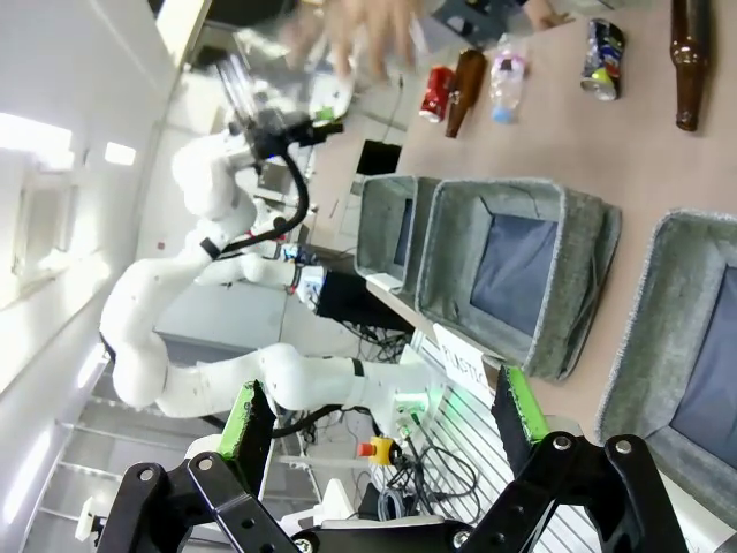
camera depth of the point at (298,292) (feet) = 6.8
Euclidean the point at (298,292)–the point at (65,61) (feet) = 7.7
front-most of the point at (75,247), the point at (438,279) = point at (438,279)
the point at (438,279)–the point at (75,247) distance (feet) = 12.1
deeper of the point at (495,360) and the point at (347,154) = point at (347,154)
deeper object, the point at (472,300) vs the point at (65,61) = point at (65,61)
